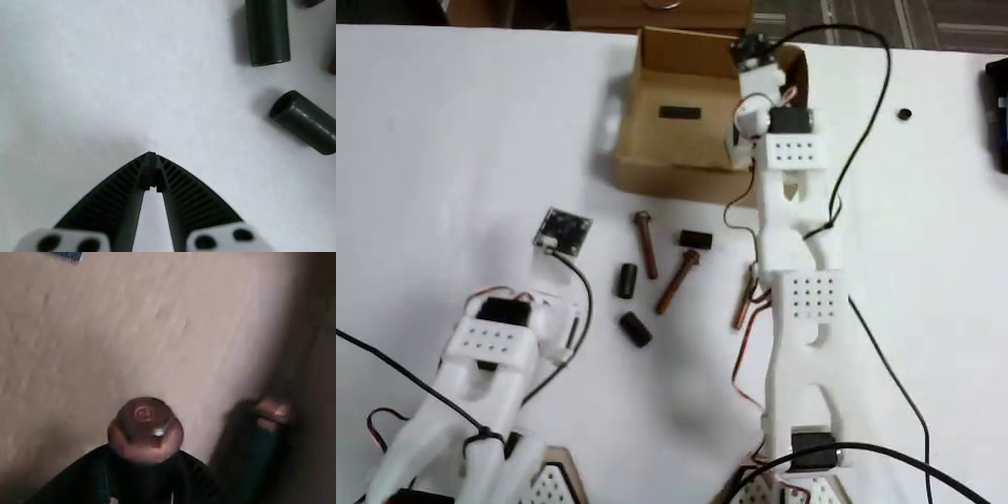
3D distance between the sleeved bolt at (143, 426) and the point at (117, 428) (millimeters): 8
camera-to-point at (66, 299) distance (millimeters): 154
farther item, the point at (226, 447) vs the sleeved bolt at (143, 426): point at (226, 447)
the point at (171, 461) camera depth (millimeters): 113
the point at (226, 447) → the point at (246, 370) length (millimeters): 34
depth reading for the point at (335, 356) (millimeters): 146
